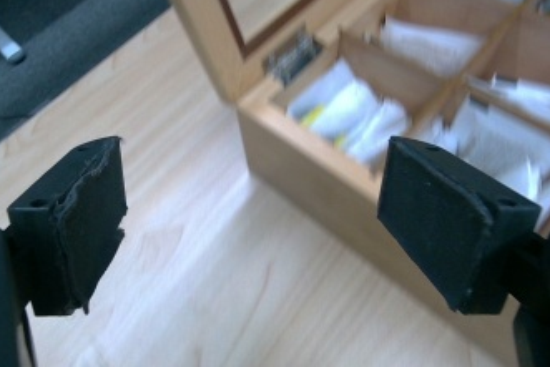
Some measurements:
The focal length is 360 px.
**If a sensor reports each object's distance from the lens in meters, which reading would be lower, the lid at (243, 7) or the silver hinge at (288, 62)?**
The silver hinge

**Suppose a cable pulls the lid at (243, 7) and the silver hinge at (288, 62) toward the lens at the same speed. Does the lid at (243, 7) arrive first?**
No

